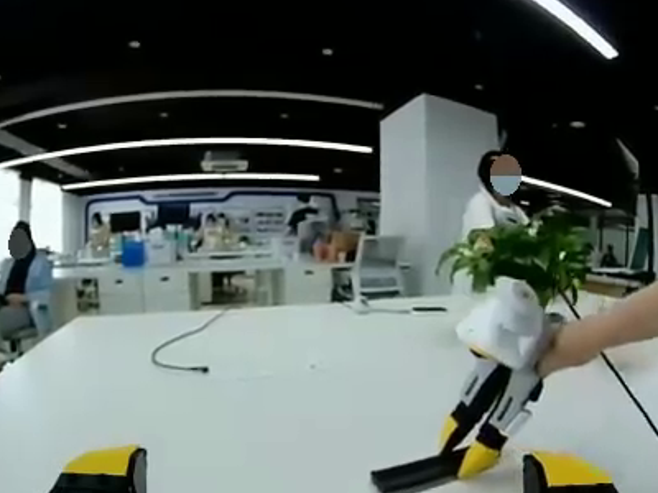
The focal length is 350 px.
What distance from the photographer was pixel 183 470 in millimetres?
294

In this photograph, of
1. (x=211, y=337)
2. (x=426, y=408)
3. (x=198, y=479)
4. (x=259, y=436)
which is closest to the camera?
(x=198, y=479)

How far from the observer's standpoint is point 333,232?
3079mm

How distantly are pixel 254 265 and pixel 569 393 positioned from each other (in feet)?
8.09

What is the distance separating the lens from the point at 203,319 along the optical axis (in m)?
0.97

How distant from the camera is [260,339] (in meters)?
0.79

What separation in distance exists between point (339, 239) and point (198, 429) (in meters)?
2.63

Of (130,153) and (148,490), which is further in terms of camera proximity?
(130,153)

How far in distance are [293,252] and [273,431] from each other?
9.184 feet

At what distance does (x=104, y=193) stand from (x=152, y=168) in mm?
877

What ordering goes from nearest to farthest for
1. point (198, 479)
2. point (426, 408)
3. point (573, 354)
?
1. point (573, 354)
2. point (198, 479)
3. point (426, 408)

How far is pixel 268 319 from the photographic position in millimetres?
986

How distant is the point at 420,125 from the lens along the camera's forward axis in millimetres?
3055

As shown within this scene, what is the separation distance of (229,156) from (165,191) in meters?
1.09

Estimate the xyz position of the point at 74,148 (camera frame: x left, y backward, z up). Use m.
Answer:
(3.364, -3.586, 1.403)

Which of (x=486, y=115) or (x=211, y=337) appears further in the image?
(x=486, y=115)

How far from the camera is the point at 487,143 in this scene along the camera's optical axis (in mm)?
3123

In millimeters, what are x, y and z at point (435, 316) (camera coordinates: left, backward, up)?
(-326, -1018, -212)

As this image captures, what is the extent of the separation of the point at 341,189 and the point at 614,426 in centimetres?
466.5

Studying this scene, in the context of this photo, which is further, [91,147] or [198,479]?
[91,147]

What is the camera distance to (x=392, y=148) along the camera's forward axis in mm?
3562

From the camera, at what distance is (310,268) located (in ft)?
8.91

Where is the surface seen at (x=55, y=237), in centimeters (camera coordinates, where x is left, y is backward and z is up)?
(404.4, -396.5, 26.6)
